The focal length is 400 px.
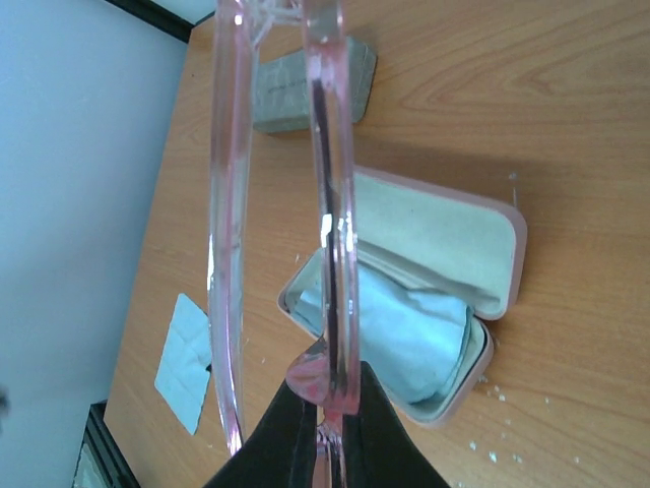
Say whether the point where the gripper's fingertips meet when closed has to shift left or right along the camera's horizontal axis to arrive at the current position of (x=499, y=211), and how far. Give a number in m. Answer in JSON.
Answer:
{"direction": "right", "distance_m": 0.088}

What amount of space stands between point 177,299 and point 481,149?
0.450 metres

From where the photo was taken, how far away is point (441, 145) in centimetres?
28.7

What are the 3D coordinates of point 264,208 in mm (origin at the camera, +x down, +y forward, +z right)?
(-36, 438, -66)

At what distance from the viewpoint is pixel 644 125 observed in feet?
0.657

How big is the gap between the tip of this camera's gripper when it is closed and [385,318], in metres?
0.182

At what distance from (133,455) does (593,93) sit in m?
0.684

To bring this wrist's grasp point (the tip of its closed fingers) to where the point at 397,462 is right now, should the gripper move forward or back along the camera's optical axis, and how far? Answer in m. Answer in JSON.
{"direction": "back", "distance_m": 0.041}

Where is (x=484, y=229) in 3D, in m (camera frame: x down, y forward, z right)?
(-0.007, 0.219, 0.088)

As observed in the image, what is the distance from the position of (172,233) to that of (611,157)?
0.558m

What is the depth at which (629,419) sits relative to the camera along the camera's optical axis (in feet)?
0.609

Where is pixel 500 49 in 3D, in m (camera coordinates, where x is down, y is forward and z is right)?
(-0.129, 0.265, 0.118)

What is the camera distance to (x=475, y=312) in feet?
0.768

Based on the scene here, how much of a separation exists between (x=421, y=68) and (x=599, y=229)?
0.589 ft

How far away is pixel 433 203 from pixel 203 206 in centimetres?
38.4

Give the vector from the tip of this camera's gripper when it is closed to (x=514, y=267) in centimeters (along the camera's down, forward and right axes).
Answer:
(-1.9, 11.1, 9.8)

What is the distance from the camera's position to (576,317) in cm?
20.8

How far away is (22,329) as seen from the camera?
65.8 cm

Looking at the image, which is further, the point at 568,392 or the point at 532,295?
the point at 532,295

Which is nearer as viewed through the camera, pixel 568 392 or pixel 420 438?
pixel 568 392

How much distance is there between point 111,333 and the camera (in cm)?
74.8

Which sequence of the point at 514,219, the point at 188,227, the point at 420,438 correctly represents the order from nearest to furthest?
the point at 514,219
the point at 420,438
the point at 188,227

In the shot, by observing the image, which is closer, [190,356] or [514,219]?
[514,219]

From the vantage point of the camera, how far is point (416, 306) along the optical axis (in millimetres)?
252

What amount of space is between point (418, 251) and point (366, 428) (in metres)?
0.218

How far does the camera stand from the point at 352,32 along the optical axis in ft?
1.242

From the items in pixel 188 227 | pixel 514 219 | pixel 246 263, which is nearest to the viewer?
pixel 514 219
